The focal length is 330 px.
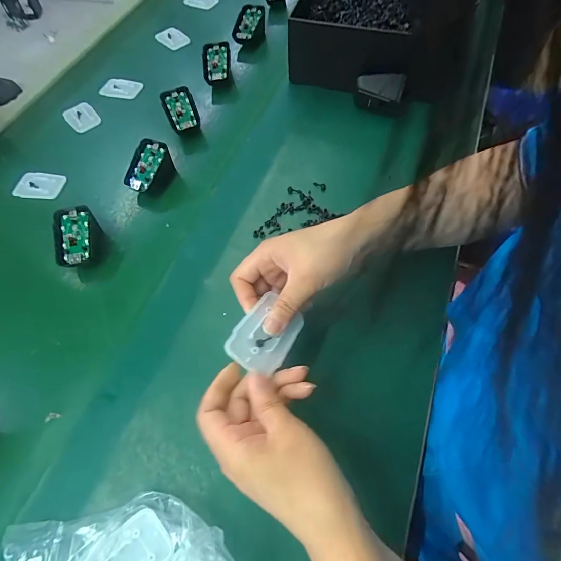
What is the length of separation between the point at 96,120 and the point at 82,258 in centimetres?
27.8

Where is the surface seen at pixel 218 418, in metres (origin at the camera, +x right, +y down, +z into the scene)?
(-0.042, 0.094, 0.224)

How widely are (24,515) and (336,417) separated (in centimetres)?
28.0

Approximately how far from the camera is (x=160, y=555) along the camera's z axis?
0.251m

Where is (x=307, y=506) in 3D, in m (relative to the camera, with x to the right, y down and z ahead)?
(0.015, 0.126, 0.183)

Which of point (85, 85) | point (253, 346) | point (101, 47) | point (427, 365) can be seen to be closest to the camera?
point (253, 346)

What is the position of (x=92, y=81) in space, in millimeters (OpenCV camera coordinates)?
(-317, -334, 570)

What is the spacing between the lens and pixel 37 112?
53.7 centimetres

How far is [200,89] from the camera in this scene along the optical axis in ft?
1.795

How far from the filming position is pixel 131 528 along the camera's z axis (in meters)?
0.255

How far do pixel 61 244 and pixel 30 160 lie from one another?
29.2 cm

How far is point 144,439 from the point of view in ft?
0.972

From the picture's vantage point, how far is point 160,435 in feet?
0.979

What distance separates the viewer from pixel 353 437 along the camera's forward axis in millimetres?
296

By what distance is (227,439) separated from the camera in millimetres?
210

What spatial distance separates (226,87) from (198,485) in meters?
0.551

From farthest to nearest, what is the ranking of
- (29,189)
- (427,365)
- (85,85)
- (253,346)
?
(85,85) → (29,189) → (427,365) → (253,346)

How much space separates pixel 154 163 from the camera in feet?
1.436

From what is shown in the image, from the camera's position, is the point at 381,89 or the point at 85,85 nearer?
the point at 381,89

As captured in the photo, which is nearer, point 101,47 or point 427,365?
point 427,365

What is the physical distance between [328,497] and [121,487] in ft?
0.633
